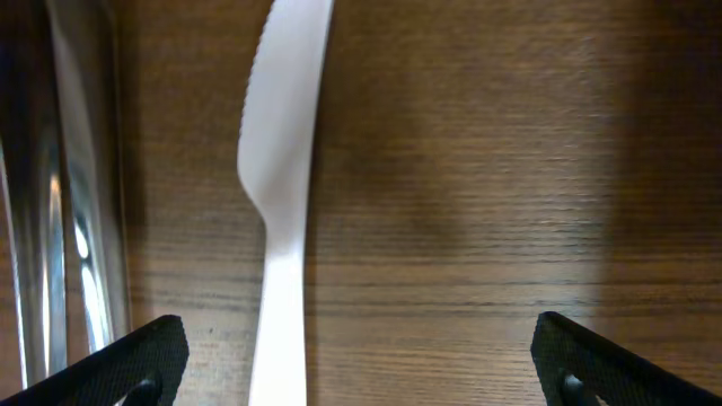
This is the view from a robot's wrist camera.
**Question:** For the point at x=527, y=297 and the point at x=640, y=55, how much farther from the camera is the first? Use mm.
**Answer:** 21 mm

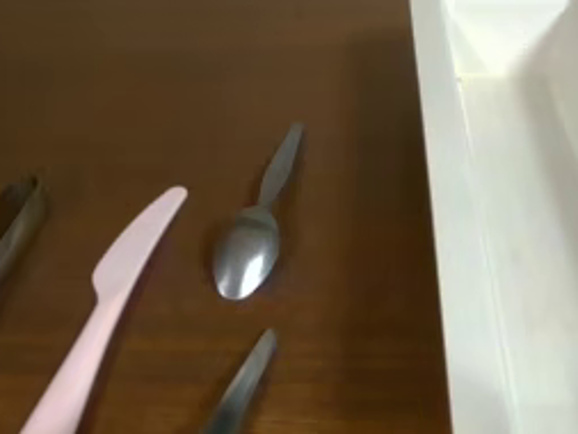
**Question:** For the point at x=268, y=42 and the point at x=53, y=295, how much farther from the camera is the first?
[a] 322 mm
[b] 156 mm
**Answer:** b

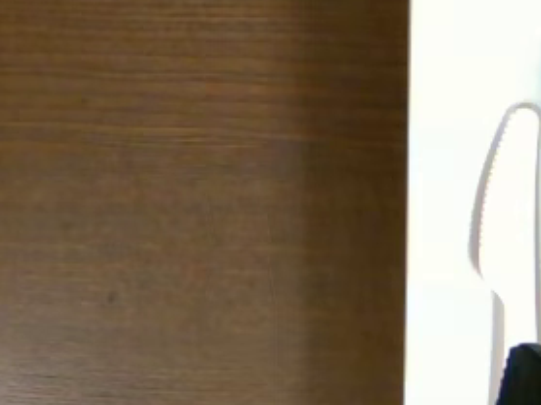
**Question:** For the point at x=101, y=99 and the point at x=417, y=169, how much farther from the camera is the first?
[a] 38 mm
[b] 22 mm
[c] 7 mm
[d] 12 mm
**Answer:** a

